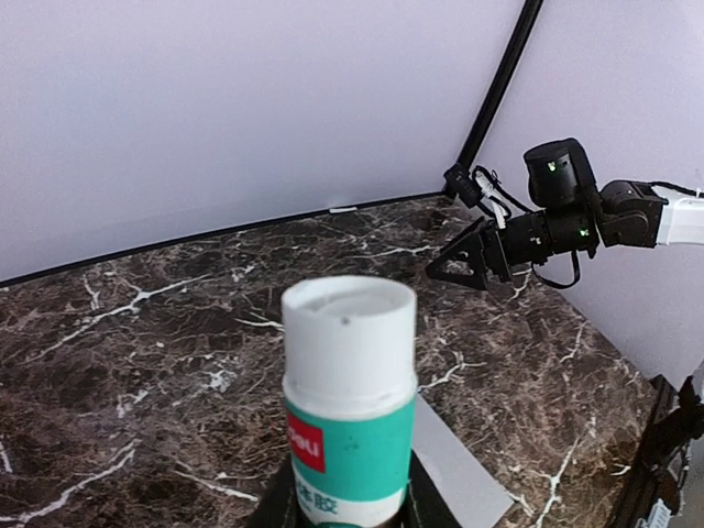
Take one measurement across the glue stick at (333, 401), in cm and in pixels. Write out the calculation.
Actual span ≈ 2.1 cm
Endpoints: (285, 401), (415, 401)
Span in pixels = 415 − 285 = 130 px
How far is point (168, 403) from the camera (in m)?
0.358
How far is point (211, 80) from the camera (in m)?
0.447
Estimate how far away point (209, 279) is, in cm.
50.7
